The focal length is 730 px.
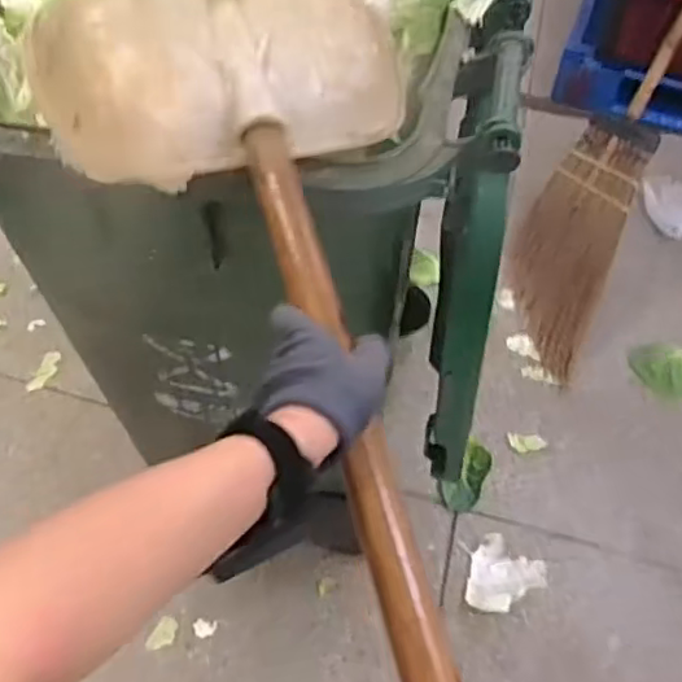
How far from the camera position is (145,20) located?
0.621m

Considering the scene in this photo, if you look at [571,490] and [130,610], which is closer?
[130,610]

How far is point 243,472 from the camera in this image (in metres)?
0.386

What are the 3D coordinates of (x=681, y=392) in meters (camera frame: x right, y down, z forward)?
(0.753, 0.096, 1.709)

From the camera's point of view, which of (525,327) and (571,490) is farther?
(525,327)

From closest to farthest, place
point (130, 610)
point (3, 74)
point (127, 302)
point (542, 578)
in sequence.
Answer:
1. point (130, 610)
2. point (3, 74)
3. point (127, 302)
4. point (542, 578)

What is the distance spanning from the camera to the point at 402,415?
5.226 ft

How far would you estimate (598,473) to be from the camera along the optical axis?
1625mm

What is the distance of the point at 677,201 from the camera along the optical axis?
1903 millimetres

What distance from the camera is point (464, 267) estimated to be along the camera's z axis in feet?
2.516

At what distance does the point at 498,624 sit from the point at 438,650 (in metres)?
1.092

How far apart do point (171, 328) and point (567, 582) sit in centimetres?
97.8

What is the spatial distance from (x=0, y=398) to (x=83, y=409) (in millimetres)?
180

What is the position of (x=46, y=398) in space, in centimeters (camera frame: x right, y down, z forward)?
(-66.6, 11.7, 165.6)

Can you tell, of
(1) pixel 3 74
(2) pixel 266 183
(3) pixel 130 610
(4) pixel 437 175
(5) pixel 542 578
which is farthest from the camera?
(5) pixel 542 578

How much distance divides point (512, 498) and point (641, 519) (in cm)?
25.3

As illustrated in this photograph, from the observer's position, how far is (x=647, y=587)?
1.531 meters

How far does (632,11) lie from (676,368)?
0.987 metres

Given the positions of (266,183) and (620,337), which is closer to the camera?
(266,183)

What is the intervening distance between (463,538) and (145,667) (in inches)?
24.99

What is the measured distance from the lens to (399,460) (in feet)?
5.265

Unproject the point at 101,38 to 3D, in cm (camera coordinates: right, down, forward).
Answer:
(-21.5, -27.4, 61.5)

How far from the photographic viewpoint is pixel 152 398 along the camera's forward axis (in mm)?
1187
